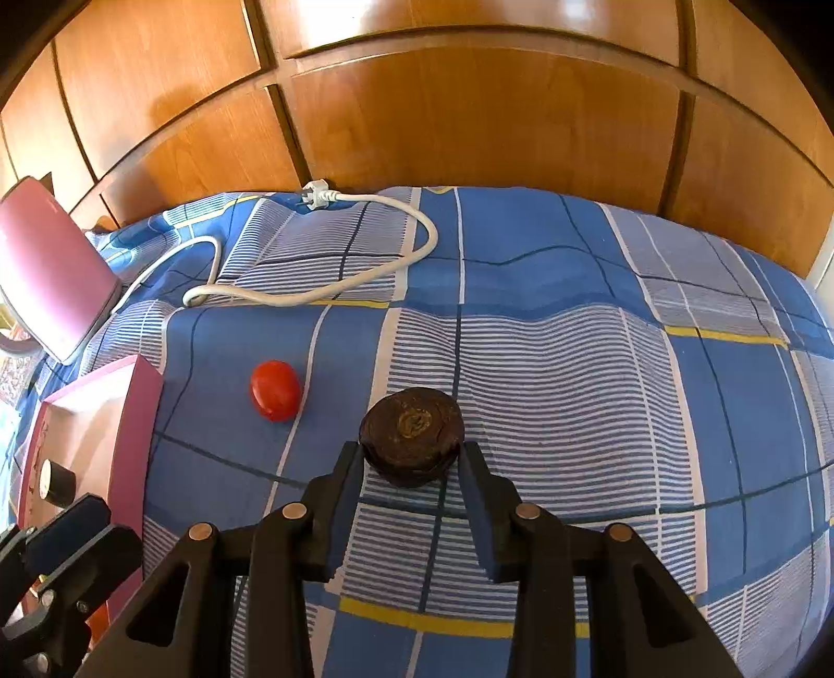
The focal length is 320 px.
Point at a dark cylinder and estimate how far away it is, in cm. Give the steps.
Pixel: (412, 432)
Endpoints: (365, 456), (462, 417)
Span in pixels = √((462 − 365)² + (456 − 417)²) = 105 px
Real span ≈ 3.8 cm
Depth = focal length × real span / span in pixels = 320 × 3.8 / 105 = 11.6 cm
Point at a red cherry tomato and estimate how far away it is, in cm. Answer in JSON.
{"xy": [273, 385], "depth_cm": 14.3}
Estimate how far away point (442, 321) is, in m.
0.17
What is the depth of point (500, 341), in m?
0.16
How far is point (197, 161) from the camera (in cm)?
25.7
